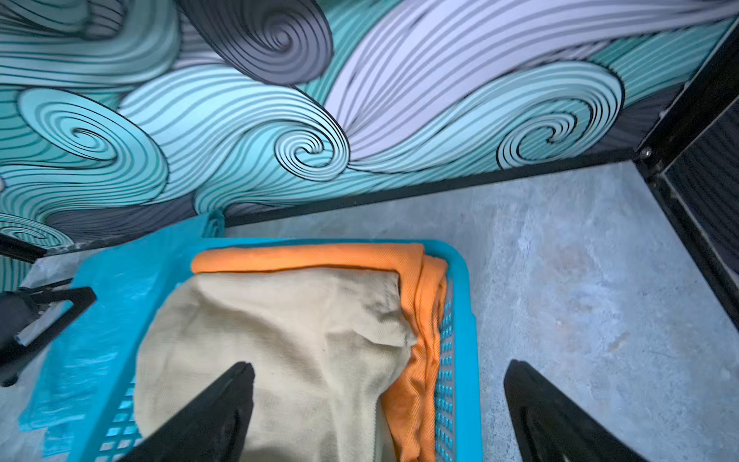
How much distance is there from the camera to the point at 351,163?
1.366ft

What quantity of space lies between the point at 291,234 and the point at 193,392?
23.3 cm

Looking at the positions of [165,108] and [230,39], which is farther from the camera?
[165,108]

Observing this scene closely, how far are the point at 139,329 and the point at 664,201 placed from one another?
648 millimetres

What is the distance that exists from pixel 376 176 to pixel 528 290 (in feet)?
0.873

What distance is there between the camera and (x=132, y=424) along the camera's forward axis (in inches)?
10.11

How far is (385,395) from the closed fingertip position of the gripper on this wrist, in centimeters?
17.1

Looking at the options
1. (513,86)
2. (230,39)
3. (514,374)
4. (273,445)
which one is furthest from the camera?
(513,86)

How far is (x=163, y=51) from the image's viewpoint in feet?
0.918

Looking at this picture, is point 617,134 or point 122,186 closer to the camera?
point 617,134

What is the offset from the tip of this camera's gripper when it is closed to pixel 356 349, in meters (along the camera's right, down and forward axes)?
(-0.012, 0.047, 0.130)

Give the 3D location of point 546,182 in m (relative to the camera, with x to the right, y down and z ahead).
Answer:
(0.252, -0.062, 0.368)

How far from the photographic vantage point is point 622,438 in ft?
0.763

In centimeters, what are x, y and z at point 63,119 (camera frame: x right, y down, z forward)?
(-40.1, -13.5, 33.8)

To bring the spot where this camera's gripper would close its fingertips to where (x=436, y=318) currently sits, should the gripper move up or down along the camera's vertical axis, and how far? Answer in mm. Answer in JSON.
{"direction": "down", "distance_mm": 26}

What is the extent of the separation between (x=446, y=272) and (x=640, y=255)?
0.803ft

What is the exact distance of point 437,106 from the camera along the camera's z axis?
346 millimetres

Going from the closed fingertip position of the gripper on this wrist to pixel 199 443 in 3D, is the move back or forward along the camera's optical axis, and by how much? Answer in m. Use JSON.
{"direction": "back", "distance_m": 0.023}

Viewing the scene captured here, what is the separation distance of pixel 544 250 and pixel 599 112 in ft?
0.635

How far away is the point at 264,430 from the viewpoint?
23.5cm

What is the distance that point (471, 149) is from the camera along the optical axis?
39.5cm

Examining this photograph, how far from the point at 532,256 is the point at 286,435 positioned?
0.324 m

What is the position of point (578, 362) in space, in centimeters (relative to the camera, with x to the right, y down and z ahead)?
(21.4, 12.7, 26.4)

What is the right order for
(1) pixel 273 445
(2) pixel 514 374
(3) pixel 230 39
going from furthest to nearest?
(3) pixel 230 39 > (1) pixel 273 445 > (2) pixel 514 374

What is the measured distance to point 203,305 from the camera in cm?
28.0

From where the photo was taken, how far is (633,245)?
0.303m

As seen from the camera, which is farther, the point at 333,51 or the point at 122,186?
the point at 122,186
